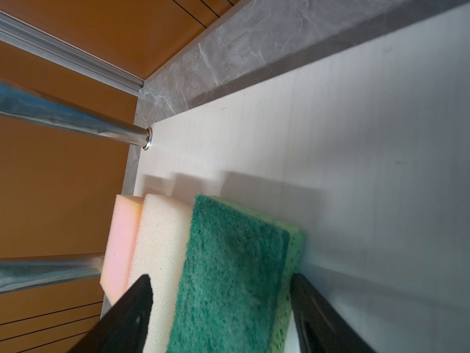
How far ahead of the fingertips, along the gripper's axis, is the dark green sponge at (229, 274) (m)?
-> 0.010 m
